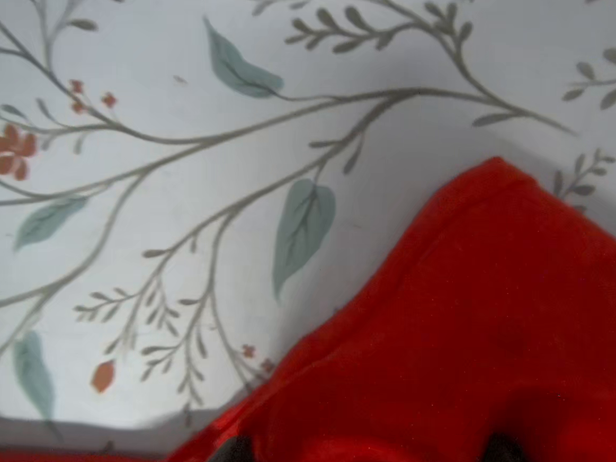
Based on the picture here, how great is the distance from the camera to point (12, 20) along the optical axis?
0.124 m

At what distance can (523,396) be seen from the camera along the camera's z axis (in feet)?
0.251

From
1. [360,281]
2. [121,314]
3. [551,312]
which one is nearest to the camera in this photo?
[551,312]

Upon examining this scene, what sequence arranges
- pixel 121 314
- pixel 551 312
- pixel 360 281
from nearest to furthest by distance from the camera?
1. pixel 551 312
2. pixel 360 281
3. pixel 121 314

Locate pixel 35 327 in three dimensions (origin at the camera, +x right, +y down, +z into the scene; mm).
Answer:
(-82, 28, 125)

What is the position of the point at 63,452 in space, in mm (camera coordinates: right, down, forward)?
(-75, 66, 124)

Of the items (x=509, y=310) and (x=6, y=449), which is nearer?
(x=509, y=310)

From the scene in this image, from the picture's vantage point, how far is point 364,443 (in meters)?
0.086

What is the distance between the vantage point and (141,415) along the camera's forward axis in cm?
11.6

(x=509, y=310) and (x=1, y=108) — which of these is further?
(x=1, y=108)

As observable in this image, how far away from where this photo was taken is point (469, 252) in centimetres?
8.3

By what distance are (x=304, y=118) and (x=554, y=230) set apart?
69 mm

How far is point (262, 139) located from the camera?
4.08 inches

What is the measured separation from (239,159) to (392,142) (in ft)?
0.140

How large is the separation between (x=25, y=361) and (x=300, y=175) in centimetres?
10.3

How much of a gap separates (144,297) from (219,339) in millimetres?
25

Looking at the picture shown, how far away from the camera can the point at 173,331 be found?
11.2 centimetres

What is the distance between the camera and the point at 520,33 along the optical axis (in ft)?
0.276

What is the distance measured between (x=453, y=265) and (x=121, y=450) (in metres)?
0.113

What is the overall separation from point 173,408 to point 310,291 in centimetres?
5.4

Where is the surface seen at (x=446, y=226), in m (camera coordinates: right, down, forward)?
(0.035, -0.001, 0.085)

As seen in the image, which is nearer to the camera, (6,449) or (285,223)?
(285,223)

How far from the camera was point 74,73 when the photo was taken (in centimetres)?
11.9
